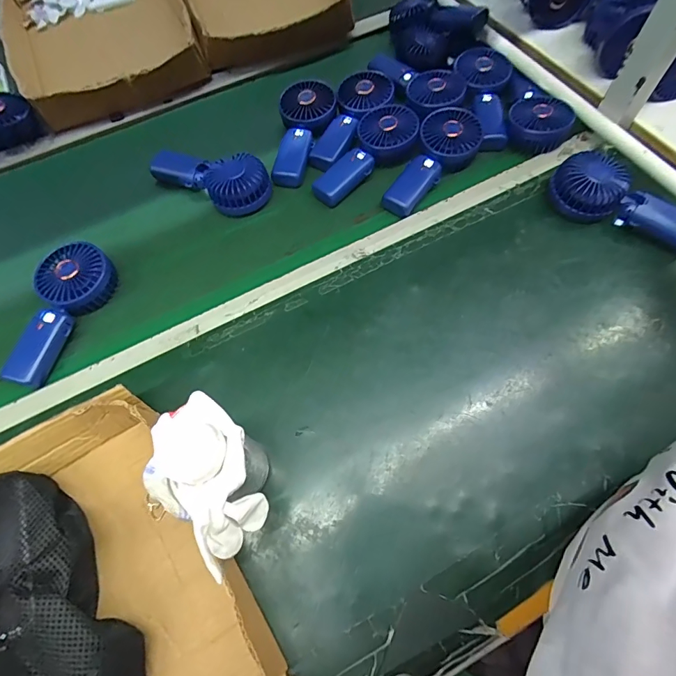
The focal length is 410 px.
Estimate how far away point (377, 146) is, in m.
0.579
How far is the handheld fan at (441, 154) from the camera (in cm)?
58.9
